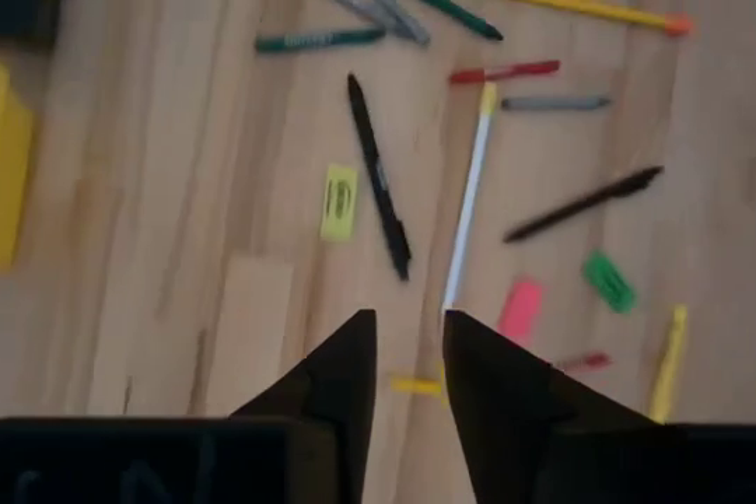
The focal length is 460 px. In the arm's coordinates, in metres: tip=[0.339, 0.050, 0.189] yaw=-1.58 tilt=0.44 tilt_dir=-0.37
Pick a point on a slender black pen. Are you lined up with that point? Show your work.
Slender black pen: at (394, 230)
Spot straight below the gripper: (344, 302)
Gap right in the image ≈ 0.033 m
Gap up in the image ≈ 0.049 m
Image right, in the arm's axes = (cos(yaw), sin(yaw)) = (cos(-1.58), sin(-1.58)) = (-0.009, -1.000)
Image up, in the arm's axes = (-sin(yaw), cos(yaw)) = (1.000, -0.009)
Move = gap right × image right + gap up × image up = 0.033 × (-0.009, -1.000) + 0.049 × (1.000, -0.009) = (0.049, -0.033) m
New position = tip + move = (0.339, 0.050) + (0.049, -0.033) = (0.388, 0.017) m
Distance to move = √(0.049² + (-0.033)²) = 0.059 m
Lined up (within 0.02 m)? 0.059 ≥ 0.02, so no
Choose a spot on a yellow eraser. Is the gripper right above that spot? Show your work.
Yellow eraser: at (340, 191)
Spot straight below the gripper: (344, 302)
Gap right in the image ≈ -0.004 m
Gap up in the image ≈ 0.075 m
Image right, in the arm's axes = (cos(yaw), sin(yaw)) = (cos(-1.58), sin(-1.58)) = (-0.009, -1.000)
Image up, in the arm's axes = (-sin(yaw), cos(yaw)) = (1.000, -0.009)
Move = gap right × image right + gap up × image up = -0.004 × (-0.009, -1.000) + 0.075 × (1.000, -0.009) = (0.075, 0.003) m
New position = tip + move = (0.339, 0.050) + (0.075, 0.003) = (0.414, 0.053) m
Distance to move = √(0.075² + 0.003²) = 0.075 m
Lined up (within 0.02 m)? 0.075 ≥ 0.02, so no
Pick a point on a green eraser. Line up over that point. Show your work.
Green eraser: at (605, 279)
Spot straight below the gripper: (344, 302)
Gap right in the image ≈ 0.200 m
Gap up in the image ≈ 0.017 m
Image right, in the arm's axes = (cos(yaw), sin(yaw)) = (cos(-1.58), sin(-1.58)) = (-0.009, -1.000)
Image up, in the arm's axes = (-sin(yaw), cos(yaw)) = (1.000, -0.009)
Move = gap right × image right + gap up × image up = 0.200 × (-0.009, -1.000) + 0.017 × (1.000, -0.009) = (0.015, -0.200) m
New position = tip + move = (0.339, 0.050) + (0.015, -0.200) = (0.354, -0.150) m
Distance to move = √(0.015² + (-0.200)²) = 0.201 m
Lined up already (within 0.02 m)? 0.201 ≥ 0.02, so no
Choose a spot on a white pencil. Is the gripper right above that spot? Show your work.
White pencil: at (490, 90)
Spot straight below the gripper: (344, 302)
Gap right in the image ≈ 0.104 m
Gap up in the image ≈ 0.152 m
Image right, in the arm's axes = (cos(yaw), sin(yaw)) = (cos(-1.58), sin(-1.58)) = (-0.009, -1.000)
Image up, in the arm's axes = (-sin(yaw), cos(yaw)) = (1.000, -0.009)
Move = gap right × image right + gap up × image up = 0.104 × (-0.009, -1.000) + 0.152 × (1.000, -0.009) = (0.151, -0.105) m
New position = tip + move = (0.339, 0.050) + (0.151, -0.105) = (0.490, -0.055) m
Distance to move = √(0.151² + (-0.105)²) = 0.184 m
Lined up (within 0.02 m)? 0.184 ≥ 0.02, so no
